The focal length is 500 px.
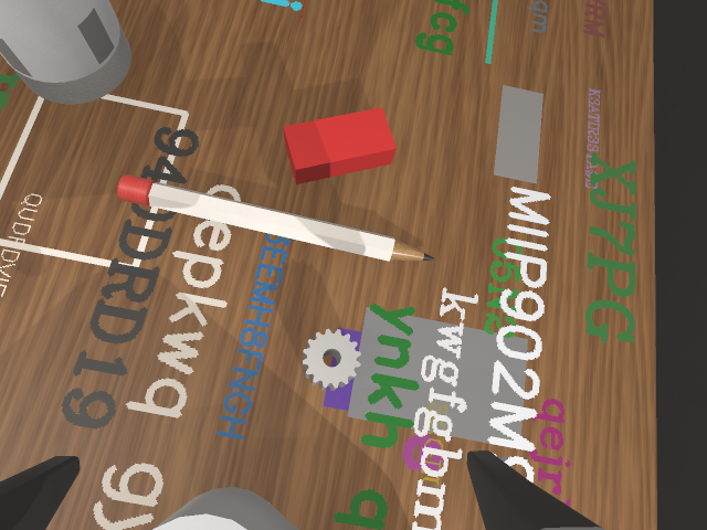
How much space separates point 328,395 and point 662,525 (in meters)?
0.67

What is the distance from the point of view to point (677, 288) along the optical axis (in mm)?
703

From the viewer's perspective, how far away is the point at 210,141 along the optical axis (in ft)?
0.72

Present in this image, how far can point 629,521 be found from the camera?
7.49 inches

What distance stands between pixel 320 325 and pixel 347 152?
0.07 metres

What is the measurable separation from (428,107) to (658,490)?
67.9 cm

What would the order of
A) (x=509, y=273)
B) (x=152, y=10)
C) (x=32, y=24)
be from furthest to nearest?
1. (x=152, y=10)
2. (x=509, y=273)
3. (x=32, y=24)

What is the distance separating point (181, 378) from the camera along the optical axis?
0.621 ft

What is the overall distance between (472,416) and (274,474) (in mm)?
79

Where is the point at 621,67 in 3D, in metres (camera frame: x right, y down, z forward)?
(0.137, -0.101, 0.254)

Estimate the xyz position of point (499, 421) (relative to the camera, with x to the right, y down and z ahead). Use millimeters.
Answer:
(58, 62, 196)

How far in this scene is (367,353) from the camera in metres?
0.20

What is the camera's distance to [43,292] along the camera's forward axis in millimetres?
194

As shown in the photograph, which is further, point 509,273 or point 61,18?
point 509,273

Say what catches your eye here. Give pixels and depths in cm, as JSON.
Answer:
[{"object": "gear", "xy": [335, 350], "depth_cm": 18.1}, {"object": "pencil", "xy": [265, 220], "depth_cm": 20.0}, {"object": "block", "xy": [339, 145], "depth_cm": 20.9}]

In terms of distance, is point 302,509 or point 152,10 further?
point 152,10

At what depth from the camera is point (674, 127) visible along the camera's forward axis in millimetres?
784

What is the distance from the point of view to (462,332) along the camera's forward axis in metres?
0.20
